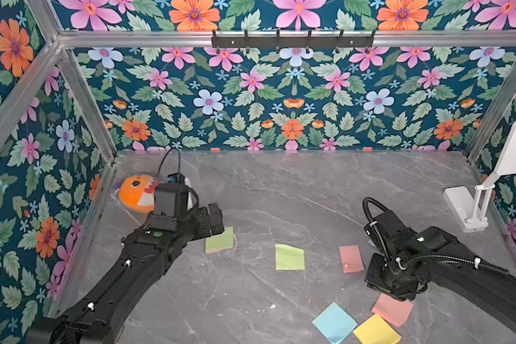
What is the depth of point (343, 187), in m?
1.146
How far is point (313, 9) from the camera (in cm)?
91.1
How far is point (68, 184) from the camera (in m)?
1.038
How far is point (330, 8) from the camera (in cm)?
90.5
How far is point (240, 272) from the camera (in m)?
0.969
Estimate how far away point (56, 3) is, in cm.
89.5
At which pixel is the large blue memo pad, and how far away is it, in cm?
(335, 323), 88.2 cm
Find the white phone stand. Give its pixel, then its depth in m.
(470, 214), 1.013 m
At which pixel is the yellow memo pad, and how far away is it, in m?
(376, 336), 0.858 m
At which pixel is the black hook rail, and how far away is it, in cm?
(221, 39), 93.6 cm
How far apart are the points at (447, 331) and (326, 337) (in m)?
0.282
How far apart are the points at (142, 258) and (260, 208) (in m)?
0.542
